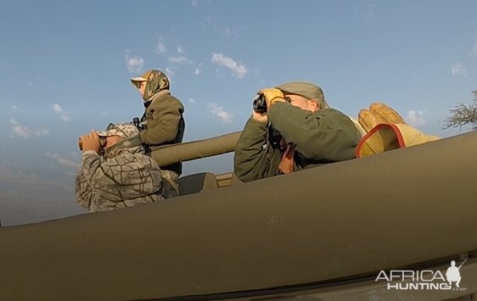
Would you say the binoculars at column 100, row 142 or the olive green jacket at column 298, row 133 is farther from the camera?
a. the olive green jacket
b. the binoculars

b.

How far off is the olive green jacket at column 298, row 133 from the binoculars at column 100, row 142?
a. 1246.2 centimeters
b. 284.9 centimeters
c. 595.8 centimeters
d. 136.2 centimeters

d.

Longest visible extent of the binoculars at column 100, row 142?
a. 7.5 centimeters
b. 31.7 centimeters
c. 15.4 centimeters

c.

